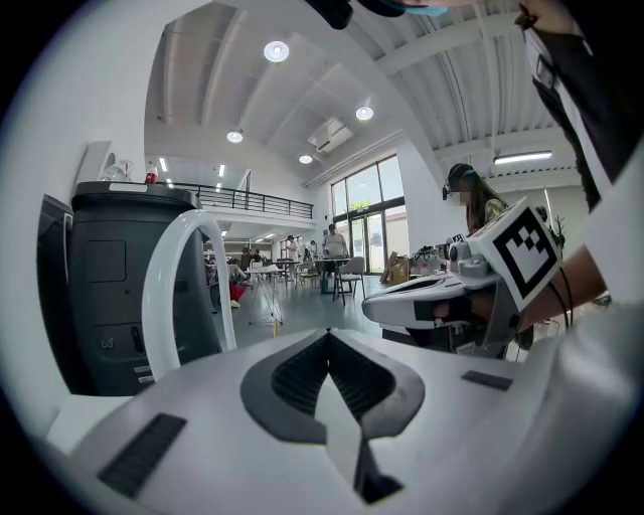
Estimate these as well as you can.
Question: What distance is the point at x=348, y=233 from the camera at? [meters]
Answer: 5.933m.

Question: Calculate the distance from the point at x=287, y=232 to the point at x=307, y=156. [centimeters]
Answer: 318.2cm.

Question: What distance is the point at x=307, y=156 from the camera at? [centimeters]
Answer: 506.1cm.

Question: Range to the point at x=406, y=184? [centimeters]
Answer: 384.4cm.

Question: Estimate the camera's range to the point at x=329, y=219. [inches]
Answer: 247.7in.

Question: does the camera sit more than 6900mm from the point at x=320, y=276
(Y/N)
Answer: N.

